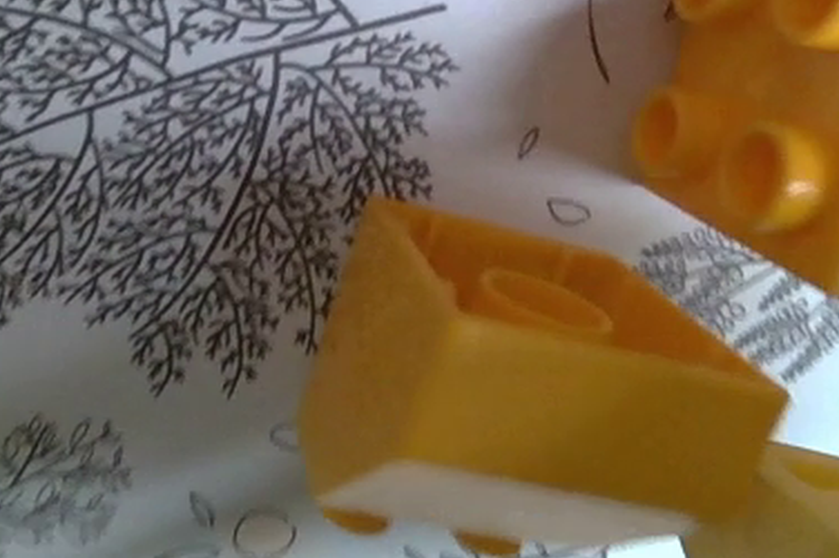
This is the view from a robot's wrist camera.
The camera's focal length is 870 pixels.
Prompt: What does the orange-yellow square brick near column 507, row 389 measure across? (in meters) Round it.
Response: Approx. 0.04 meters.

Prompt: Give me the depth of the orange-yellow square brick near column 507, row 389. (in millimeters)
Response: Approx. 67 millimeters.

